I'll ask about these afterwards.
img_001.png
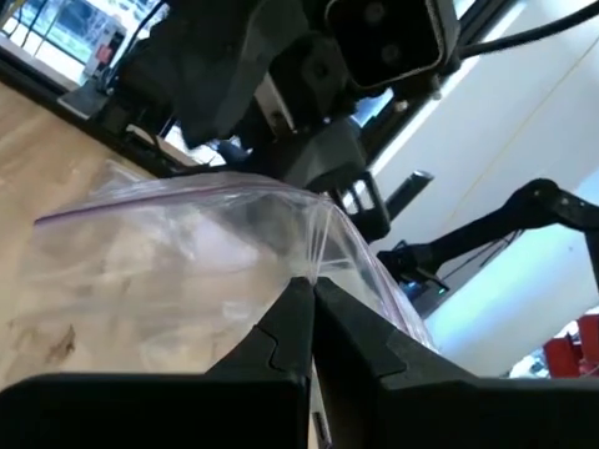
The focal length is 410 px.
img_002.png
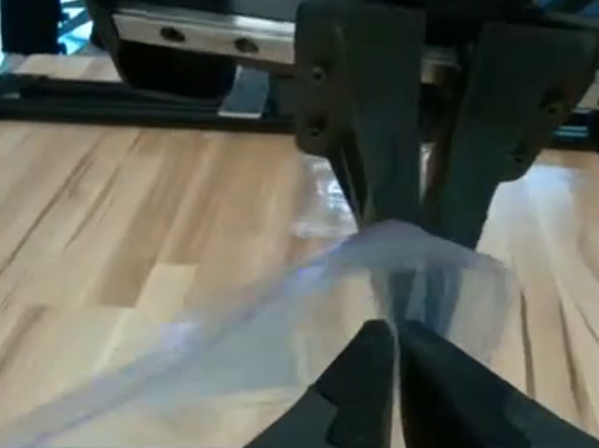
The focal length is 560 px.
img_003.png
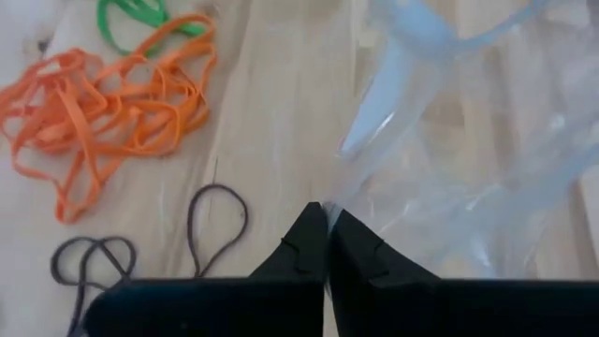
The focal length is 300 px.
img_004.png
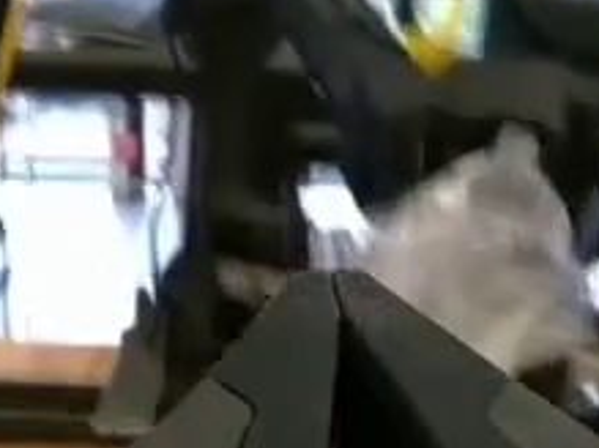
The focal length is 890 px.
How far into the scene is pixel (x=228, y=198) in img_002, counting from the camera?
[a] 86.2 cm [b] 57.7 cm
b
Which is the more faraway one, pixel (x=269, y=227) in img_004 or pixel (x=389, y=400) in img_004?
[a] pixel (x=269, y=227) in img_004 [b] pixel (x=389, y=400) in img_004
a
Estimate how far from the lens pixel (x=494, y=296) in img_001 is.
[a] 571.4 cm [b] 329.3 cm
b
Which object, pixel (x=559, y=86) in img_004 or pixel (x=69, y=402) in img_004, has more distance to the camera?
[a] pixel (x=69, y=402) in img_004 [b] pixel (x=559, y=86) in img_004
a
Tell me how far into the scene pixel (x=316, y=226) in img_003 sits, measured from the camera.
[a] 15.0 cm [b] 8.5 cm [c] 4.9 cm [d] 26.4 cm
b
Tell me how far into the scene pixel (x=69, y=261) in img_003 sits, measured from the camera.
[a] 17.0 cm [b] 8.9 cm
a
